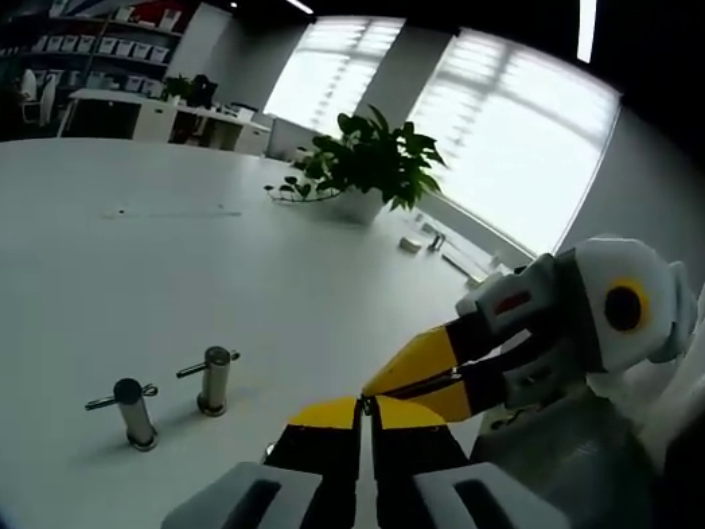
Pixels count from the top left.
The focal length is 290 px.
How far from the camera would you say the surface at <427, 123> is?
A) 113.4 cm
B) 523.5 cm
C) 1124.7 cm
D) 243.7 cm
D
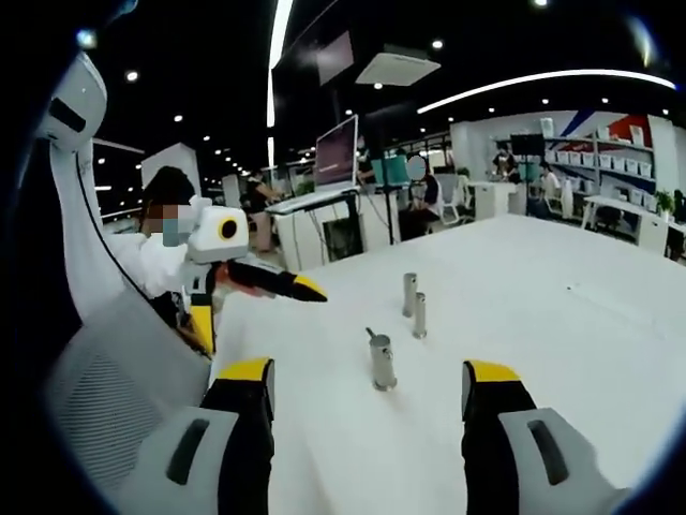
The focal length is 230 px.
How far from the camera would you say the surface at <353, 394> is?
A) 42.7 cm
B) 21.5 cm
B
